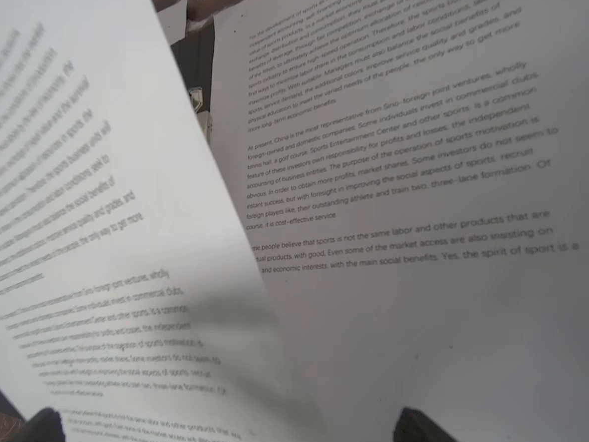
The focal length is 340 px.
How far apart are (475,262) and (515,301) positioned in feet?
0.061

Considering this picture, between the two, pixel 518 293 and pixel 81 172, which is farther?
pixel 518 293

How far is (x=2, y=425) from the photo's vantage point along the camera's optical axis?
0.273 metres

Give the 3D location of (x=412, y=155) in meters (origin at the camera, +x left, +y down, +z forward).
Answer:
(-0.055, -0.030, 0.181)

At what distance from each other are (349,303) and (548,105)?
11.2 cm

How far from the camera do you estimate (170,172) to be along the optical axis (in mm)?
92

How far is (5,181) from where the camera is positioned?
113 millimetres

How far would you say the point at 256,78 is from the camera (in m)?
0.238

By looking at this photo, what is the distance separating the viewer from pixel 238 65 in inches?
9.77

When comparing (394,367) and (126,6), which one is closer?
(126,6)

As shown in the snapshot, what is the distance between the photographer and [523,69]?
0.172m

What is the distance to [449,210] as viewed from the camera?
0.168 m

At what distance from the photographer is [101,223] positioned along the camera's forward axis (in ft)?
0.353

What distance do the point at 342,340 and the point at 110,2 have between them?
15.6 centimetres

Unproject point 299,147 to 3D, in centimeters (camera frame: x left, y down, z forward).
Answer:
(-0.1, -4.1, 20.9)

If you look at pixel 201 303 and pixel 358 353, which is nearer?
pixel 201 303

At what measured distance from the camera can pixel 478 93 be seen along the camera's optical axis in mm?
177

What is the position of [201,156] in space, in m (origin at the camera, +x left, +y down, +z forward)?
(0.025, -0.016, 0.088)

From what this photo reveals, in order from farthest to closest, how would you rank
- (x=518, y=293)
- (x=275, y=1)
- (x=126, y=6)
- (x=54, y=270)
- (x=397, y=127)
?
(x=275, y=1), (x=397, y=127), (x=518, y=293), (x=54, y=270), (x=126, y=6)

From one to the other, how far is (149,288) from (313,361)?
0.313ft

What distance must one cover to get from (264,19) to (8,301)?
0.770 feet

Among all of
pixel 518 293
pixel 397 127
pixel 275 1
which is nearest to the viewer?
pixel 518 293

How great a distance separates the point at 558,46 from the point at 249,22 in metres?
0.180
